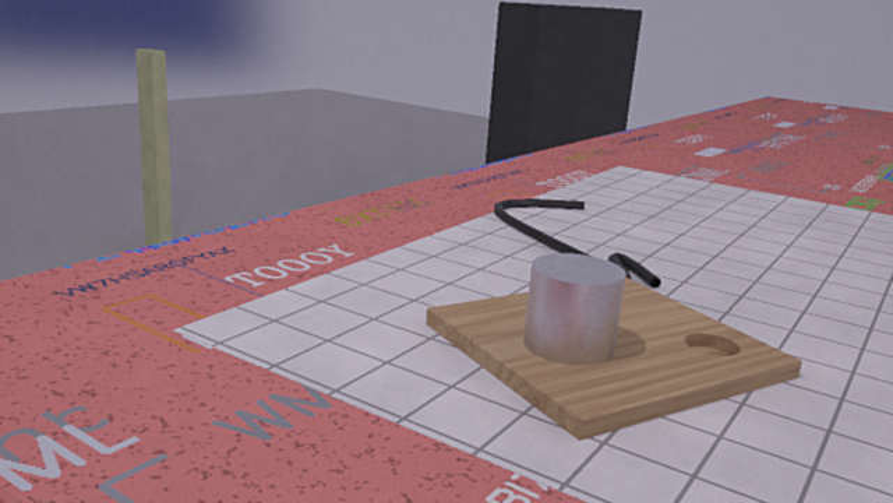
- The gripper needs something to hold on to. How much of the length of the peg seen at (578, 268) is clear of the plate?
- 36 millimetres
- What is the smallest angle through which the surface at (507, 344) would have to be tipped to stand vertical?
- 90°
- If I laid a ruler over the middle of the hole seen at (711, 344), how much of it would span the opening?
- 24 millimetres
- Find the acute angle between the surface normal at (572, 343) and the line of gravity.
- 90°
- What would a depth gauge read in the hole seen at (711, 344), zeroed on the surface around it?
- 7 millimetres
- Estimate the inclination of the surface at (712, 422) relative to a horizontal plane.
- 0°
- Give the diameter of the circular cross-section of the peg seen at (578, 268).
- 40 millimetres
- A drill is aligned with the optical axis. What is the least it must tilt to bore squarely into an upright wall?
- 18°
